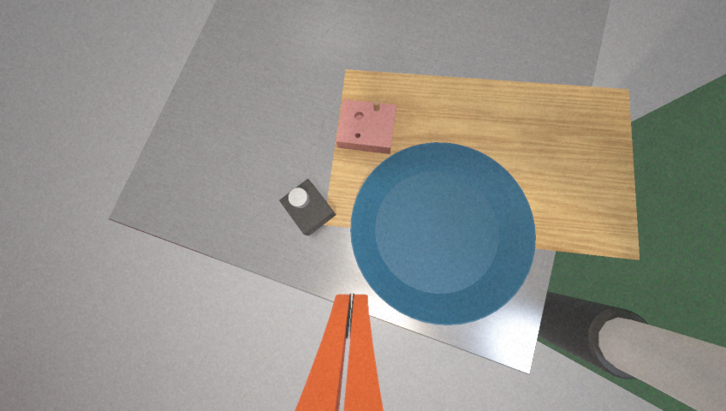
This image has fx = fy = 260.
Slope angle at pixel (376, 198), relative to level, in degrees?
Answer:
42 deg
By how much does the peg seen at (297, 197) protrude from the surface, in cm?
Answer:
1.6 cm
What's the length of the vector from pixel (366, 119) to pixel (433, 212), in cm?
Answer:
18.4 cm
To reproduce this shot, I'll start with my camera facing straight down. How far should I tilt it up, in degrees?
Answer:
10 deg
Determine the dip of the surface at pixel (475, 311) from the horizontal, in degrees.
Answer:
43 deg
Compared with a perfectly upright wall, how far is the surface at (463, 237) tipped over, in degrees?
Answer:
90 deg
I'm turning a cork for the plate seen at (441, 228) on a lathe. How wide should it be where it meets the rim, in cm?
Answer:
26.0 cm
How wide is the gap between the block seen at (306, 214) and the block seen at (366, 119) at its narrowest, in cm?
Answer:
7.4 cm
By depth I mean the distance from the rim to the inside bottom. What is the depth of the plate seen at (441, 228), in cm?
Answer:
3.1 cm
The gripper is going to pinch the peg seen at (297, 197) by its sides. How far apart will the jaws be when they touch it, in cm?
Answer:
2.8 cm
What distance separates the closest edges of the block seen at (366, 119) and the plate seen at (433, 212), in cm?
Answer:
1.5 cm
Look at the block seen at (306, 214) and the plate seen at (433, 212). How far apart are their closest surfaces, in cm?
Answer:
2.8 cm
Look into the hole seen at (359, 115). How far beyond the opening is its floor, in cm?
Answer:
1.0 cm
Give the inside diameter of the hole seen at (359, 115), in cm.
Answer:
1.5 cm
